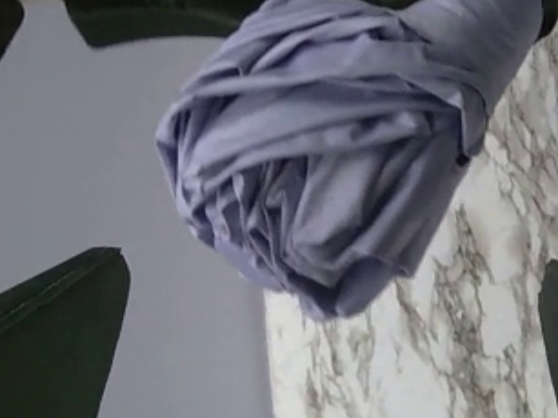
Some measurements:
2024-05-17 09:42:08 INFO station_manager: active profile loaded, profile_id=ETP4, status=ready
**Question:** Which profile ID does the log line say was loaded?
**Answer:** The log line says the loaded profile ID was ETP4.

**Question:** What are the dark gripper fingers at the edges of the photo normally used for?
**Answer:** They are normally used for grasping and holding objects.

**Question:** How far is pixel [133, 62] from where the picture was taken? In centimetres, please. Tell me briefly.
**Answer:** 86.2 centimetres.

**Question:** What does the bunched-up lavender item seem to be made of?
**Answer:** It seems to be made of a soft, thin woven fabric.

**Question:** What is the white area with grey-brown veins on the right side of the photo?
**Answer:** A marble-patterned surface

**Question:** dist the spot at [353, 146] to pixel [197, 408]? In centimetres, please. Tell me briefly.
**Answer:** Close to 67.6 centimetres.

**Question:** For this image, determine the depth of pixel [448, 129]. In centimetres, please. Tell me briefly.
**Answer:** It's 16.7 centimetres away.

